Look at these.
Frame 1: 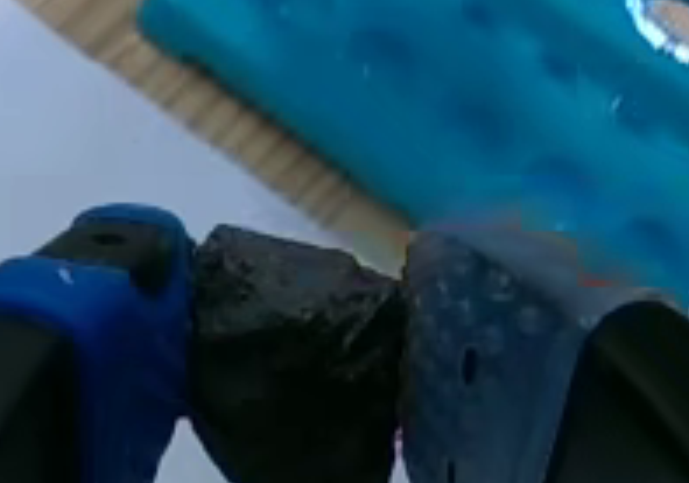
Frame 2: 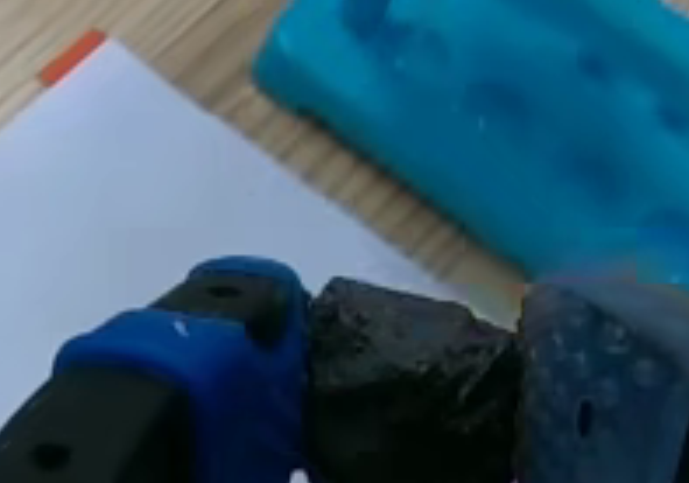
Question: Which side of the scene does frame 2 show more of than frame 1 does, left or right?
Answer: left

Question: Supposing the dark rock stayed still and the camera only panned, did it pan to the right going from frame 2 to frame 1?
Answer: yes

